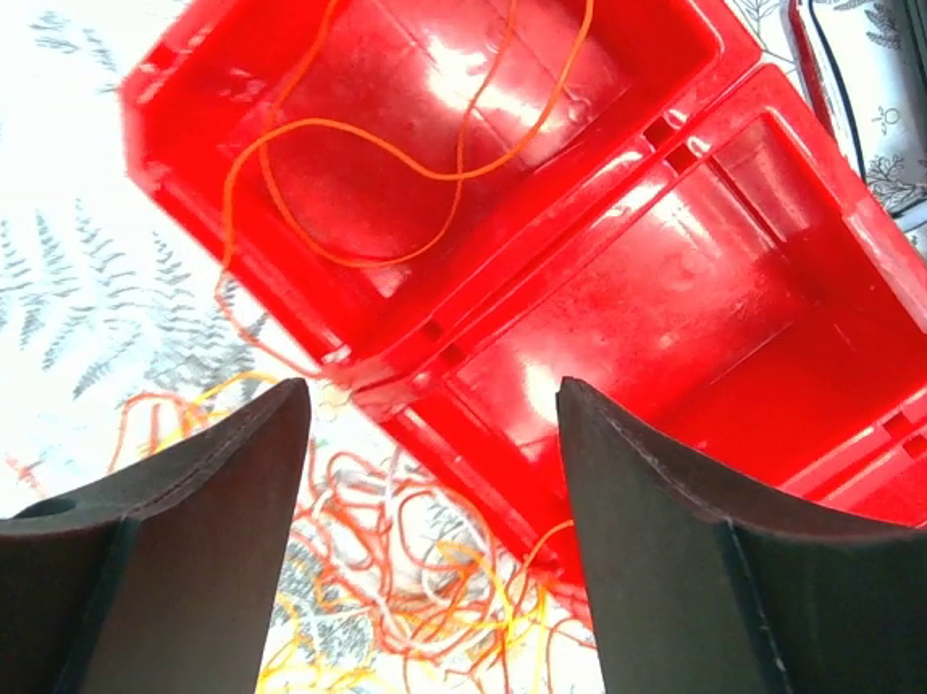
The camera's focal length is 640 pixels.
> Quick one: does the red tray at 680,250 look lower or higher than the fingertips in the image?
higher
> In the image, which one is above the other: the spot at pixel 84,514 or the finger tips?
the finger tips
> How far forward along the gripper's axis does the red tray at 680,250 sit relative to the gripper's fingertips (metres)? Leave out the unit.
0.108
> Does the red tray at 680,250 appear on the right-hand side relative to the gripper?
yes
